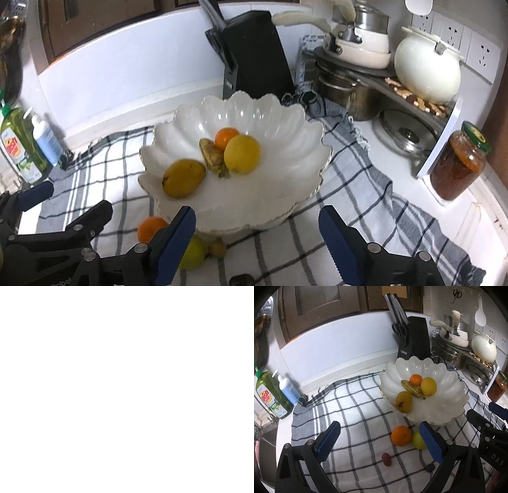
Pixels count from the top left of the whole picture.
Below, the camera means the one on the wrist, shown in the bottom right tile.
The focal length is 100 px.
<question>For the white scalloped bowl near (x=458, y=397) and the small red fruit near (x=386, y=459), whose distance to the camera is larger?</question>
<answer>the white scalloped bowl</answer>
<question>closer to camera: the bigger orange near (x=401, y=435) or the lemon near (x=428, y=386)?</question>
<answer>the bigger orange</answer>
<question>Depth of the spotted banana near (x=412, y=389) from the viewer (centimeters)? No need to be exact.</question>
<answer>28 cm</answer>
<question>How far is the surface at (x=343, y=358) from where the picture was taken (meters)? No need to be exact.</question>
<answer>0.38 m</answer>
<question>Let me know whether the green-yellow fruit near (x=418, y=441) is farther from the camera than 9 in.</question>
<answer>no</answer>
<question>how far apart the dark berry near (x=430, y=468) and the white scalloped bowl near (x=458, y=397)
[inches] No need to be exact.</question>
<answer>9 in</answer>
